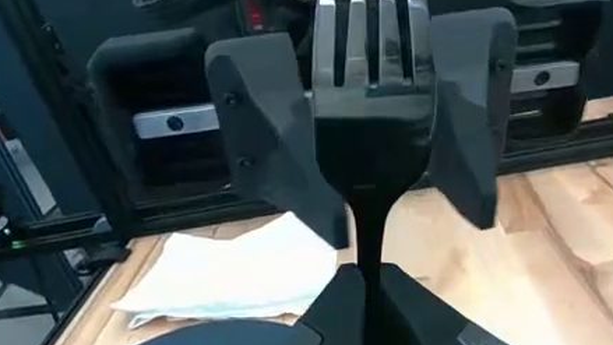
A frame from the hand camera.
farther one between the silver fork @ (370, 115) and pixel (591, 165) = Pixel (591, 165)
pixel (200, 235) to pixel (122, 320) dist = 16.2 cm
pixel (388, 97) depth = 9.7 cm
